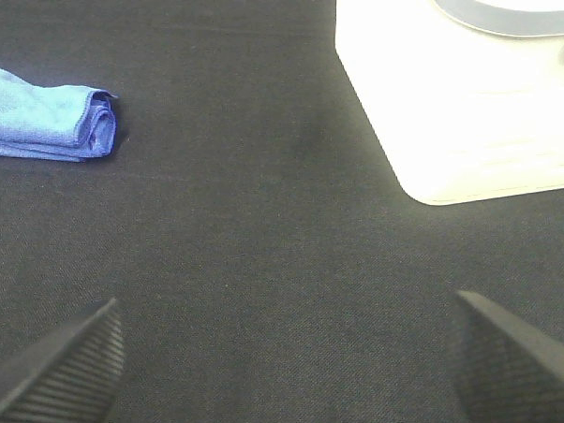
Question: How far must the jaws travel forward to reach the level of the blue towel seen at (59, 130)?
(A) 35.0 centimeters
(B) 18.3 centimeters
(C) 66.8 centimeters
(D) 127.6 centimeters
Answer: (A)

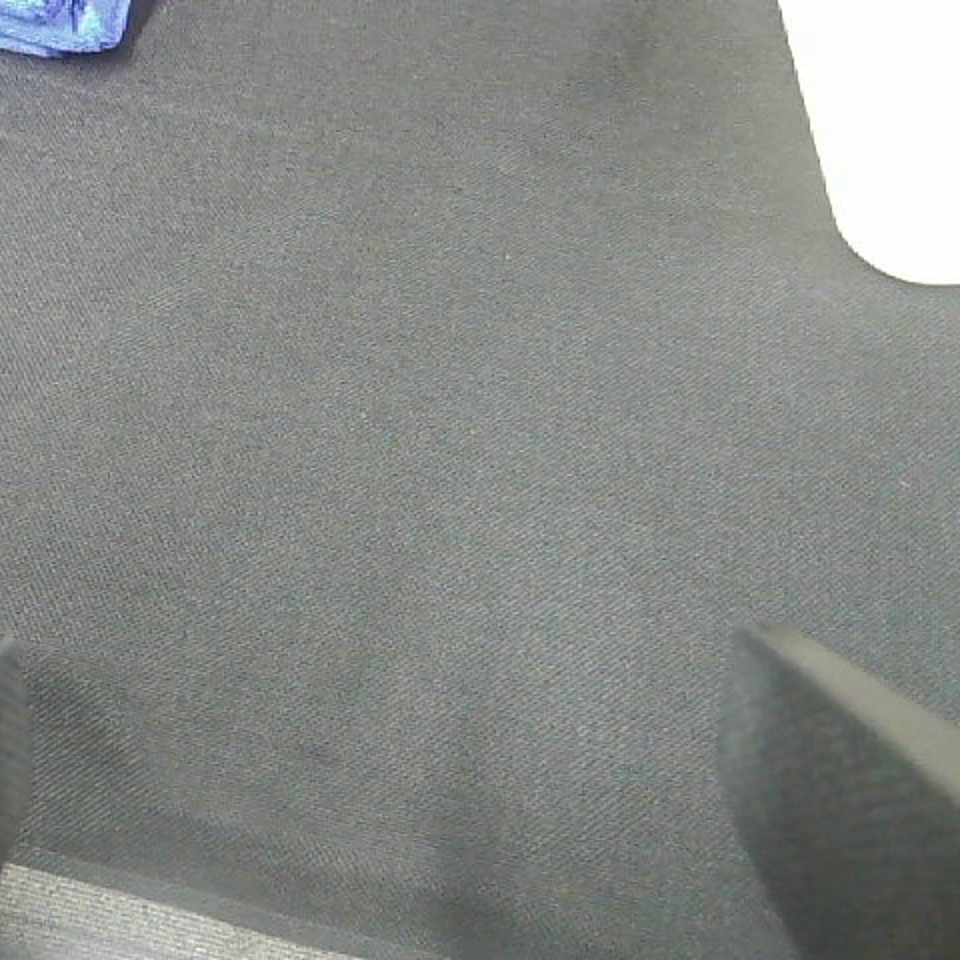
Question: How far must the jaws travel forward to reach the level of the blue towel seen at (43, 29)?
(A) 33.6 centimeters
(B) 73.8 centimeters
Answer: (A)

